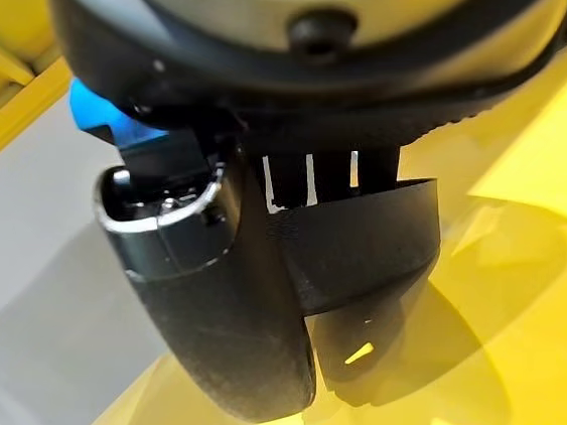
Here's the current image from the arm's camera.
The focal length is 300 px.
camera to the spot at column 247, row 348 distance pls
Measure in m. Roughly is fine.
The spot at column 247, row 348 lies at roughly 0.06 meters from the camera.
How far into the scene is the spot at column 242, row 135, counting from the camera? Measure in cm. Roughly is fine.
The spot at column 242, row 135 lies at roughly 6 centimeters from the camera.
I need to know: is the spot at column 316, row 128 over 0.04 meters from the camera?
Yes
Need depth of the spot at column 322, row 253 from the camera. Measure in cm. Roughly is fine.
Relative to the camera, the spot at column 322, row 253 sits at a depth of 8 centimeters.
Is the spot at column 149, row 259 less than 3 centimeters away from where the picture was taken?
No
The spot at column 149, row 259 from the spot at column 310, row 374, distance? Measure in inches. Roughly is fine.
Taking depth into account, the spot at column 149, row 259 and the spot at column 310, row 374 are 2 inches apart.
